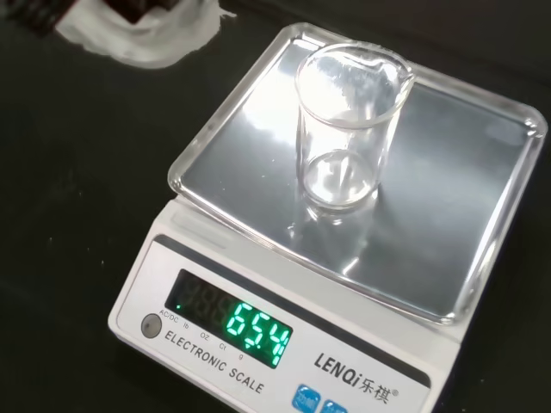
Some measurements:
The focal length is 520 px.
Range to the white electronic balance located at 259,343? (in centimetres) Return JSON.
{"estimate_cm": 29.9}

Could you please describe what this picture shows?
A clear, empty beaker stands on the shiny metal pan of a white electronic scale, which rests on a dark surface.

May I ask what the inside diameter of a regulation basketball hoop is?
About 45 cm (18 inches).

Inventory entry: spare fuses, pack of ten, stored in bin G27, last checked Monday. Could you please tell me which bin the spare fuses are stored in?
The spare fuses are stored in bin G27.

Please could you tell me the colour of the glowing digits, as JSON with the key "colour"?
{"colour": "green"}

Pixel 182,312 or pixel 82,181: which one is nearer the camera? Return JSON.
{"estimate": "pixel 182,312"}

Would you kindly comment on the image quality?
Slightly soft, with bright glare.

